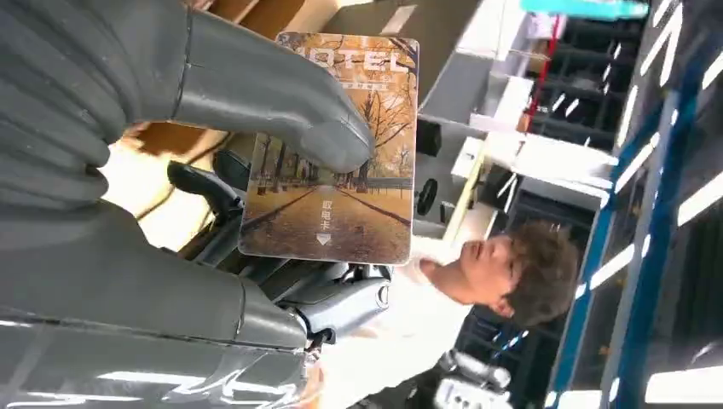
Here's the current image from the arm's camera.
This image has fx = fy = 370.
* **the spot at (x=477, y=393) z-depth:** 1859 mm
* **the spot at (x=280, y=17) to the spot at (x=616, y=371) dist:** 4353 mm
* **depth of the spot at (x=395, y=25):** 495 mm
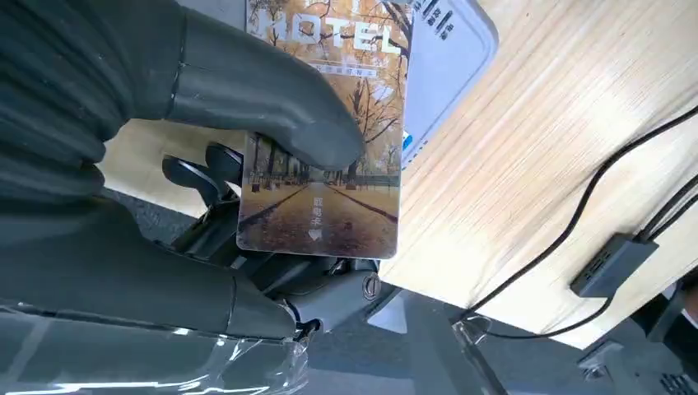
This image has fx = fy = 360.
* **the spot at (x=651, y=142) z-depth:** 258 mm
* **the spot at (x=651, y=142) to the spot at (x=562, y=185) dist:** 72 mm
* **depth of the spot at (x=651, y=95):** 233 mm
